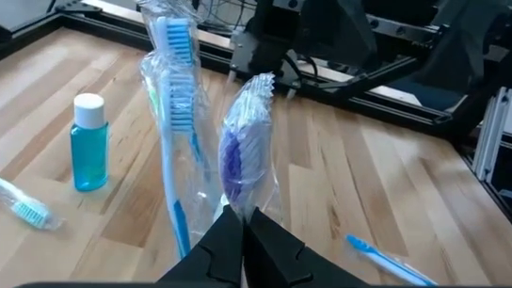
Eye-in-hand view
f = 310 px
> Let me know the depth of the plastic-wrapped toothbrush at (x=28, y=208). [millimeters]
244 mm
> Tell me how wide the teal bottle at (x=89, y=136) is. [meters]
0.029 m
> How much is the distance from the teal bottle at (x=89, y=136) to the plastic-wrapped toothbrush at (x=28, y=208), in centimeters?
7.6 cm
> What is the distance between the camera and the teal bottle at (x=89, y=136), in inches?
9.7 in
